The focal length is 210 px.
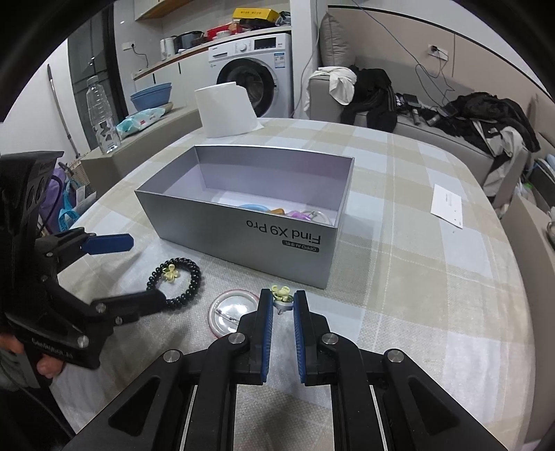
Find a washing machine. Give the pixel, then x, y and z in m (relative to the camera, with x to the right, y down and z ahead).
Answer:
(257, 80), at (-0.177, -1.065, 1.119)

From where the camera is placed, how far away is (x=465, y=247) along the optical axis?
175mm

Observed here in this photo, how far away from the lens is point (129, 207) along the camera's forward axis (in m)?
0.257

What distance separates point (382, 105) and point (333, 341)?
1.258m

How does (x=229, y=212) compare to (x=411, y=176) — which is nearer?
(x=229, y=212)

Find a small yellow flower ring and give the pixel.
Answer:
[282, 297]

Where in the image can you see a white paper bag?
(227, 113)

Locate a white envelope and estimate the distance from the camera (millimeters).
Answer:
[447, 205], 225 millimeters

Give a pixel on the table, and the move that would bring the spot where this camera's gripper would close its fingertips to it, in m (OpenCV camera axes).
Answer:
[416,264], offset (0.121, -0.015, 0.039)

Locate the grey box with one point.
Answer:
[278, 239]

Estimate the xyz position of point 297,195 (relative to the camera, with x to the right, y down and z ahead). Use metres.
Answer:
(0.015, -0.048, 0.223)

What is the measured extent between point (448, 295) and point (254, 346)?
0.554 feet

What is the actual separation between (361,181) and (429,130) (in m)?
0.956

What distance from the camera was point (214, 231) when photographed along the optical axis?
0.156m

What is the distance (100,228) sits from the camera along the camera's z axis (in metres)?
0.229

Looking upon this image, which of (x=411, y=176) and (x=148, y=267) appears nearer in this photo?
(x=148, y=267)

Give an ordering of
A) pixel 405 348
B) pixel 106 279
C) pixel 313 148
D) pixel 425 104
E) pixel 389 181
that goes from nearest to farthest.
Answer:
pixel 405 348 < pixel 106 279 < pixel 389 181 < pixel 313 148 < pixel 425 104

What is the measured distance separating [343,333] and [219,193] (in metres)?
0.211

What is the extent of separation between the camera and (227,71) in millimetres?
1070

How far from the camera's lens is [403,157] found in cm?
32.4

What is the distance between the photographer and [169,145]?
1.404 feet

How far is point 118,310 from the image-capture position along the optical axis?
0.096 meters

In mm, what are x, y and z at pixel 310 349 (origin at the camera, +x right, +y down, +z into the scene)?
(10, 41, 72)
